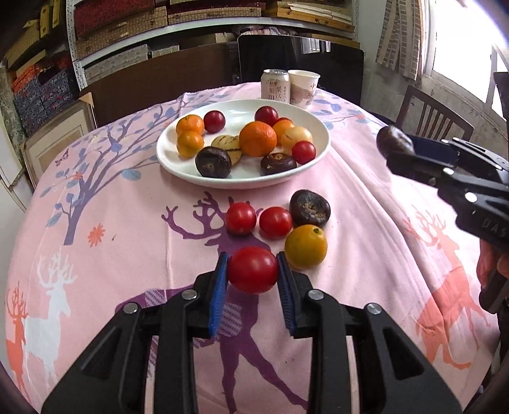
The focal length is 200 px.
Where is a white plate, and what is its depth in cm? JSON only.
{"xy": [239, 112], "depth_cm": 35.1}
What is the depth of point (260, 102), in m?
0.348
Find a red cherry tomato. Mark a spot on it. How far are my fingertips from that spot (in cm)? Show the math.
Where the fingertips would meet: pixel (251, 260), depth ≈ 13.1 cm
Red cherry tomato: pixel (241, 216), depth ≈ 17.5 cm
Ahead = object depth − fingertip depth = 17.5 − 13.1 = 4.4 cm
Right of the fingertips ≈ -0.9 cm
Down from the fingertips ≈ -2.9 cm
Distance = √(ahead² + right² + down²) = √(4.4² + (-0.9)² + (-2.9)²) = 5.3 cm
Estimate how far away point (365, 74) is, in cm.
110.4
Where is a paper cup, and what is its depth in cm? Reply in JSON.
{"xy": [303, 81], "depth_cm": 34.3}
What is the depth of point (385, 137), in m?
0.118
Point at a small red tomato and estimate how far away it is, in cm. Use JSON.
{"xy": [253, 270], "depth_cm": 10.3}
